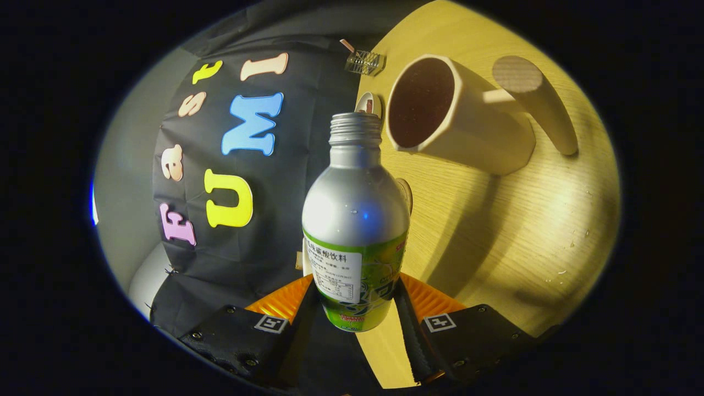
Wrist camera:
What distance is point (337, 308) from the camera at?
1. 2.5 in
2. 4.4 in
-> 2. 4.4 in
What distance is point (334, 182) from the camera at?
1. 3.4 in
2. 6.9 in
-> 1. 3.4 in
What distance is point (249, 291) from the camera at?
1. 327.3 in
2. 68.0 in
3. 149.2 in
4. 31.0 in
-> 4. 31.0 in
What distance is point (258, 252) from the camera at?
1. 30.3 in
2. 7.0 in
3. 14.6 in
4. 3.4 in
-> 1. 30.3 in
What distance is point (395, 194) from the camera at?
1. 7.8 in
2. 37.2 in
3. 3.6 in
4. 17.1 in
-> 3. 3.6 in
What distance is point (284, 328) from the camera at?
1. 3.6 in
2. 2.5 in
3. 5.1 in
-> 2. 2.5 in
